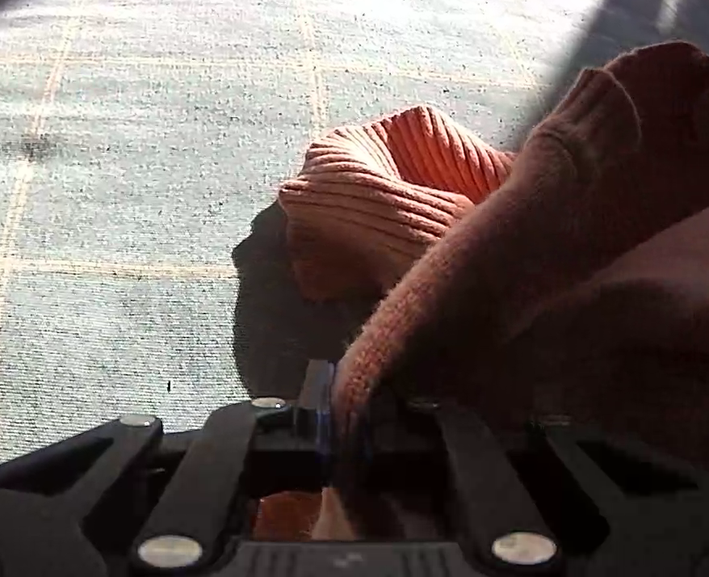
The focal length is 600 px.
In this picture, how far from the camera is the bed @ column 31, row 76?
(a) 21.0 inches (b) 12.2 inches
b
the spot at column 235, row 556 further than 2 inches from cam
(a) Yes (b) No
a
What depth does the camera see the spot at column 312, row 293 at?
(a) 44.1 inches (b) 22.0 inches (c) 88.3 inches (d) 11.0 inches
d
